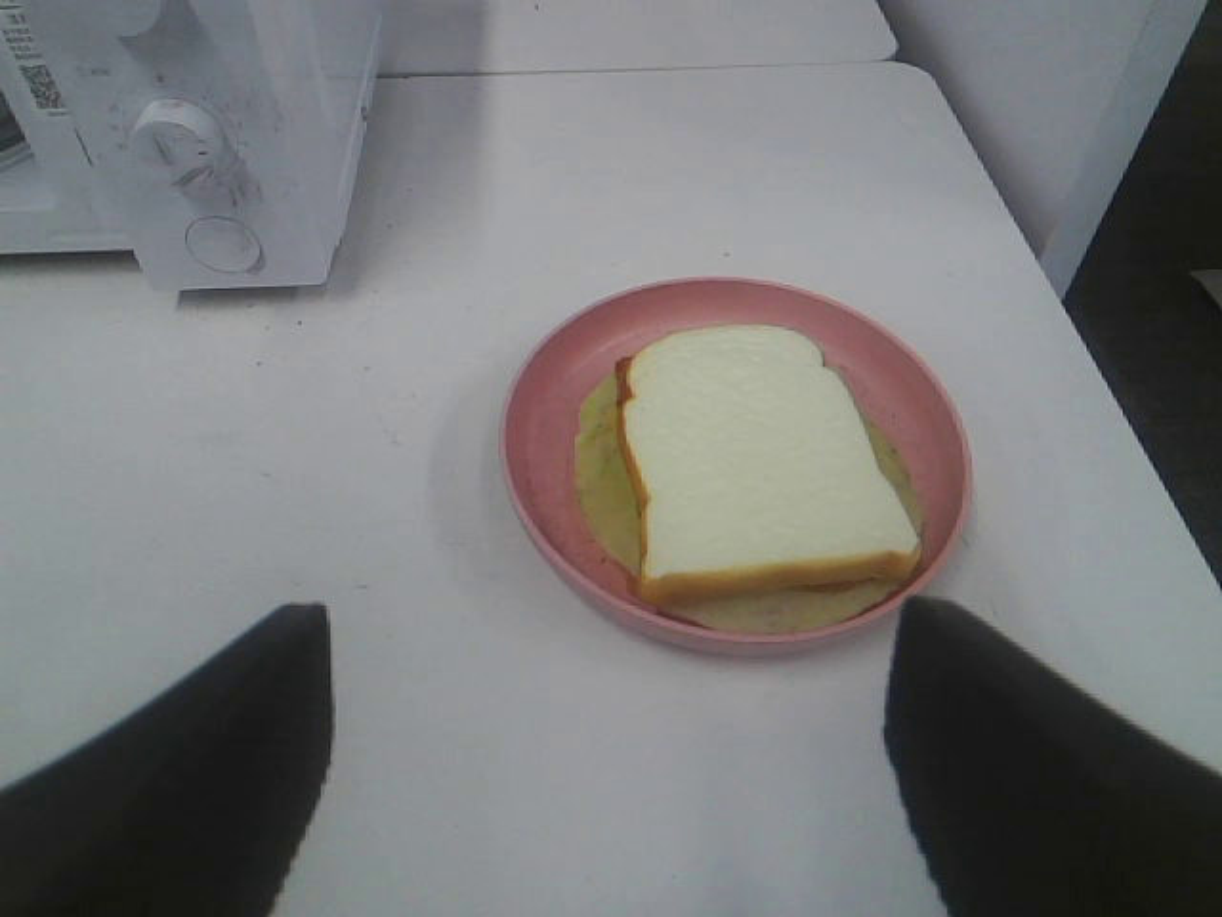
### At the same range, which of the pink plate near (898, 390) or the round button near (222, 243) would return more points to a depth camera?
the pink plate

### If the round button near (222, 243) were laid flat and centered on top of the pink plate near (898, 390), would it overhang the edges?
no

